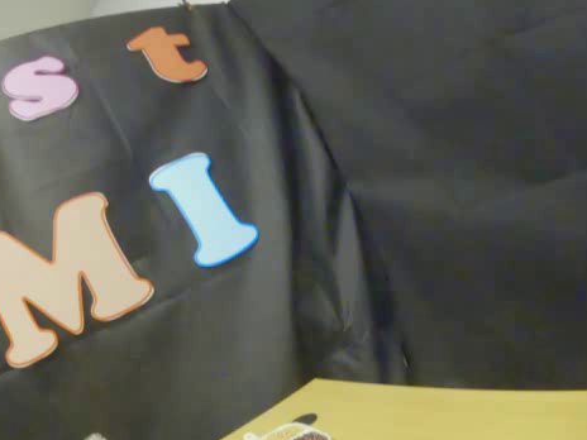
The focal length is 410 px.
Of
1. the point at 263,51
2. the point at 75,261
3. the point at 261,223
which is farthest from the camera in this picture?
the point at 263,51

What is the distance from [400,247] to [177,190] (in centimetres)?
69.0

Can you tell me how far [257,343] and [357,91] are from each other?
91.5 cm

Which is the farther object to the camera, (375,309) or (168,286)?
(375,309)

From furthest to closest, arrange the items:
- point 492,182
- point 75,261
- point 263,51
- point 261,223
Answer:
1. point 263,51
2. point 261,223
3. point 492,182
4. point 75,261

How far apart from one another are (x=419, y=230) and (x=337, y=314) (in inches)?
14.90

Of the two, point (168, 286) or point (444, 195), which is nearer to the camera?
point (168, 286)

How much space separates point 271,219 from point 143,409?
2.216ft

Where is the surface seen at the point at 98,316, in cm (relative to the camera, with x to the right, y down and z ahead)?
(-43.6, 24.0, 82.8)

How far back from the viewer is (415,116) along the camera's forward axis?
44.49 inches

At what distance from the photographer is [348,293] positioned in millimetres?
1195

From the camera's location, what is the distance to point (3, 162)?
0.81m

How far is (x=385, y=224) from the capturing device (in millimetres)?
1297

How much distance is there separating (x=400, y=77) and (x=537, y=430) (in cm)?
105.0

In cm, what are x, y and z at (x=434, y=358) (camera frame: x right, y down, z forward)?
(48.0, 48.0, 122.9)

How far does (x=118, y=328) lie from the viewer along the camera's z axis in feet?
2.77

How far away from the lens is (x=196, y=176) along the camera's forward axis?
1122 millimetres

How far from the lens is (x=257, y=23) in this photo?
144.8 cm

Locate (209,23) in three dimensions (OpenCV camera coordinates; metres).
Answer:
(-0.255, -0.870, 1.385)

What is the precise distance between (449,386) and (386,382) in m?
0.28

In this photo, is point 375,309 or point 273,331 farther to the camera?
point 375,309

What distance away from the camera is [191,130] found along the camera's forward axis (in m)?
1.18

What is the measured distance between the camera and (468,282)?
1.11 metres
